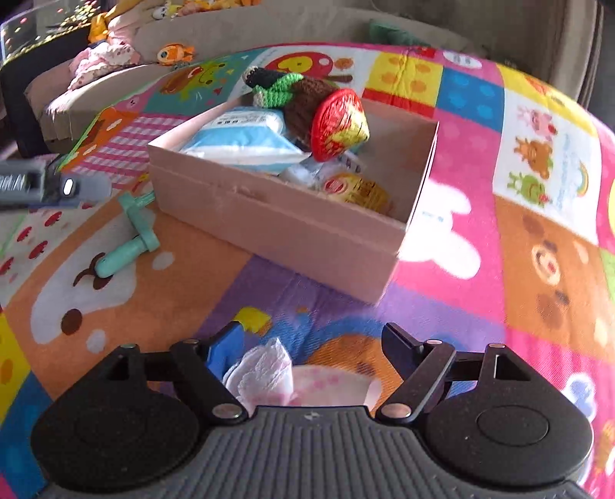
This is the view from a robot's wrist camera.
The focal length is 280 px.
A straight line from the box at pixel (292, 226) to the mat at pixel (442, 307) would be 12 cm long.
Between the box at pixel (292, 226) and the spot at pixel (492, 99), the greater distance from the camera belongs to the spot at pixel (492, 99).
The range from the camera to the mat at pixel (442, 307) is 19 cm.
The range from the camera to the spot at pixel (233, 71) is 39 cm.
